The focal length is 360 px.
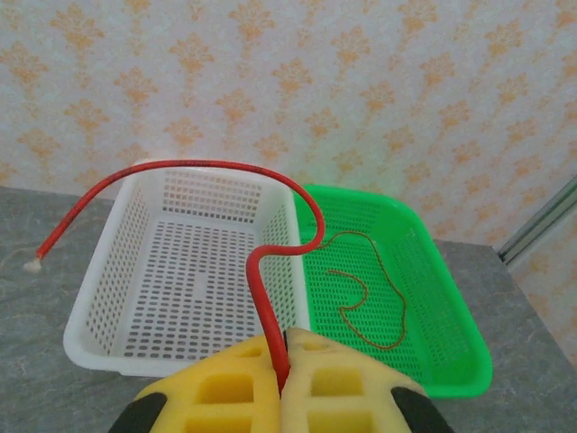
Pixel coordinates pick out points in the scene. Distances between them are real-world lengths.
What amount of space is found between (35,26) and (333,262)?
560mm

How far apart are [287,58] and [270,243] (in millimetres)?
288

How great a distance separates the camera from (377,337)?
22.41 inches

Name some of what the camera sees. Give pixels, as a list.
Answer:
- thin red wire (405, 307)
- red cable (269, 316)

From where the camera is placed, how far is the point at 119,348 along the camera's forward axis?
44.8cm

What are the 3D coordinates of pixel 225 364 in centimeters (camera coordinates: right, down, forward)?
(-1.2, 3.0, 7.3)

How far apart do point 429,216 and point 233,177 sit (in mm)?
430

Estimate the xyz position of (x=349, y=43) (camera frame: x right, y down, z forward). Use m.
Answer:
(0.091, -0.243, 0.493)

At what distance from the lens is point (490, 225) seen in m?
0.802

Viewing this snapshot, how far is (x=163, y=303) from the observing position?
51.2 cm

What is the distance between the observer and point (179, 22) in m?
0.453

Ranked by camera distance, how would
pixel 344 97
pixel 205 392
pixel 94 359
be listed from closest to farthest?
1. pixel 205 392
2. pixel 94 359
3. pixel 344 97

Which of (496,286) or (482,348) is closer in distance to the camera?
(482,348)

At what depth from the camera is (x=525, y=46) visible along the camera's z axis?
20.43 inches

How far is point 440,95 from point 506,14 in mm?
128

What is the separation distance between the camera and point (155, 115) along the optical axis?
53.7 centimetres

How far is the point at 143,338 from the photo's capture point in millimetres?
468

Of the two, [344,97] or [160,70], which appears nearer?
[160,70]
